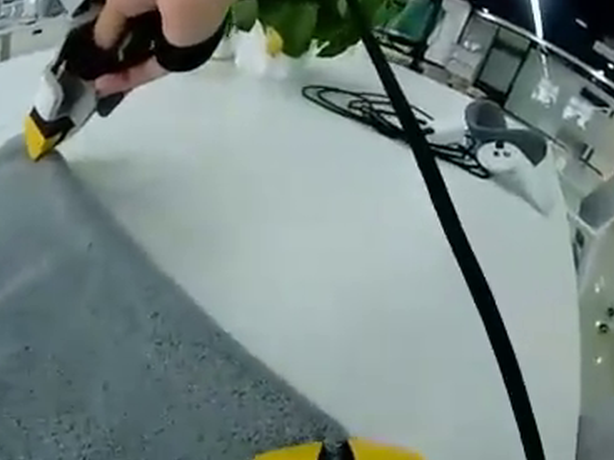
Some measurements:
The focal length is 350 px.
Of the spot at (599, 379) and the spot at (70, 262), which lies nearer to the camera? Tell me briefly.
That's the spot at (70, 262).
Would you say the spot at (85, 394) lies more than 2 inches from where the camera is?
yep
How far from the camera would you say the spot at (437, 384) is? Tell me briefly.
The camera is 6.0 inches from the spot at (437, 384).
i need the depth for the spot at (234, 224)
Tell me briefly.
It's 8.5 inches away.
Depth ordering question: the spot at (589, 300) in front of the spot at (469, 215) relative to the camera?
nope
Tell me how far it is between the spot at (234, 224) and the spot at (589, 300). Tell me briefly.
~104.7 inches
